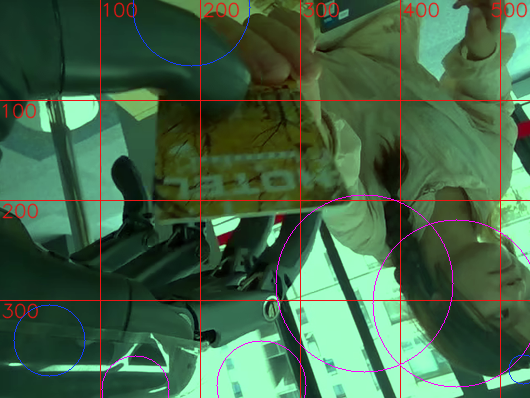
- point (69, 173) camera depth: 1.39 m.
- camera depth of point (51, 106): 1.42 m.
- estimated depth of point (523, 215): 3.21 m.
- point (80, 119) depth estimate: 1.54 m.
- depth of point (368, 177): 0.69 m.
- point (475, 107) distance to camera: 0.71 m.
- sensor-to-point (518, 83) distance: 3.21 m.
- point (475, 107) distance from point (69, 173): 1.37 m.
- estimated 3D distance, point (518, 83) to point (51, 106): 3.59 m.
